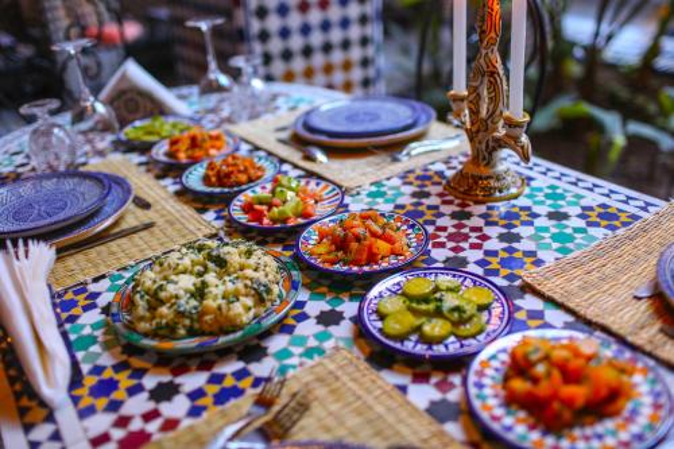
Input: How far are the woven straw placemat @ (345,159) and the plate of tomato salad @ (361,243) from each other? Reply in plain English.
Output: Straight-line distance, the woven straw placemat @ (345,159) to the plate of tomato salad @ (361,243): 1.3 ft.
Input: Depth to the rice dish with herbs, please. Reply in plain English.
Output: The z-distance from the camera to the rice dish with herbs is 3.7 ft.
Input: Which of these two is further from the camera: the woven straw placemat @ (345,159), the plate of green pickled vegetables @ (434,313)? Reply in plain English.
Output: Comparing the woven straw placemat @ (345,159) with the plate of green pickled vegetables @ (434,313), the object at greater depth is the woven straw placemat.
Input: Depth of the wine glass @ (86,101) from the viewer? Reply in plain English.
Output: The distance between the lens and the wine glass @ (86,101) is 5.9 ft.
